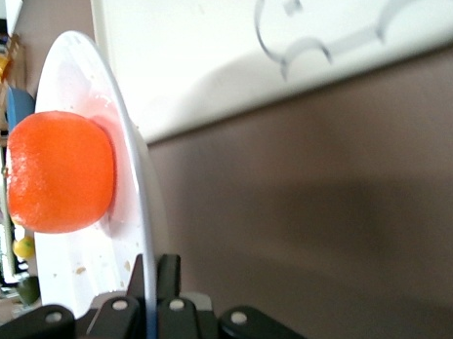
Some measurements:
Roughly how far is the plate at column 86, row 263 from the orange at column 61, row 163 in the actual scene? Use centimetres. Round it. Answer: The distance is about 9cm.
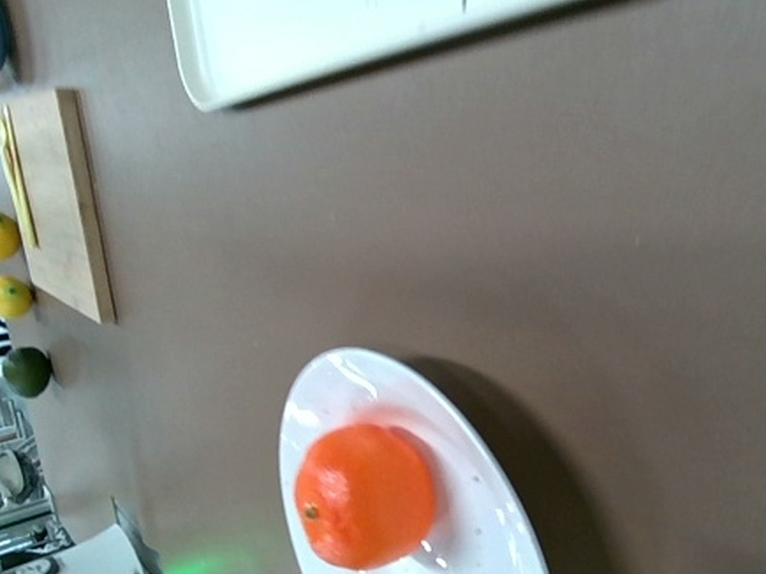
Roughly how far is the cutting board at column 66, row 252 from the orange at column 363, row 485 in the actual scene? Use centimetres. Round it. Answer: The distance is about 64cm.
